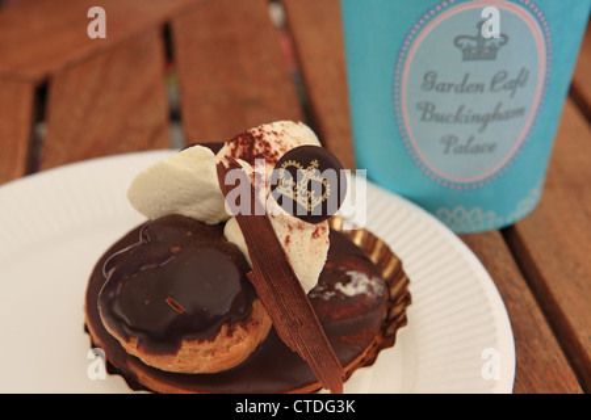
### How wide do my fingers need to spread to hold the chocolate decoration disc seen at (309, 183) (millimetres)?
19 mm

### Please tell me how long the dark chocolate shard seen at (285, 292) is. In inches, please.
2.6 in

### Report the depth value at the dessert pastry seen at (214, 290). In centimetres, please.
23.3 cm

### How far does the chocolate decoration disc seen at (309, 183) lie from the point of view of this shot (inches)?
9.1 in

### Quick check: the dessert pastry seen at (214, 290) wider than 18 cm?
no

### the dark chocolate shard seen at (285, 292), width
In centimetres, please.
1.0 cm

